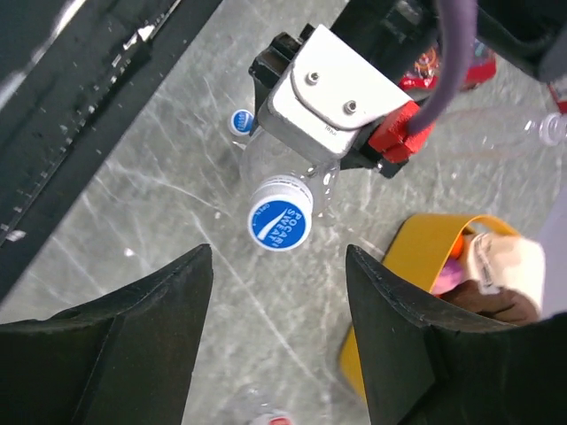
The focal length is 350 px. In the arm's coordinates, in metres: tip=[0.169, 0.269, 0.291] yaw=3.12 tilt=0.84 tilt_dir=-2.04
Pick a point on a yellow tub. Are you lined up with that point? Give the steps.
Yellow tub: pixel (425, 252)
Going straight down, the gripper lands at: (266, 246)
Gap right in the picture ≈ 0.295 m
Gap up in the picture ≈ -0.079 m
Picture right, in the arm's axes = (cos(yaw), sin(yaw)) = (cos(3.12), sin(3.12)) = (-1.000, 0.022)
Picture up, in the arm's axes = (-sin(yaw), cos(yaw)) = (-0.022, -1.000)
Move = gap right * picture right + gap up * picture up = 0.295 * (-1.000, 0.022) + (-0.079) * (-0.022, -1.000) = (-0.293, 0.085) m
Target = tip + move = (0.169, 0.269) + (-0.293, 0.085) = (-0.124, 0.354) m
Length of the move = sqrt((-0.293)^2 + 0.085^2) = 0.305 m
Lined up (within 0.02 m)? 0.305 >= 0.02, so no
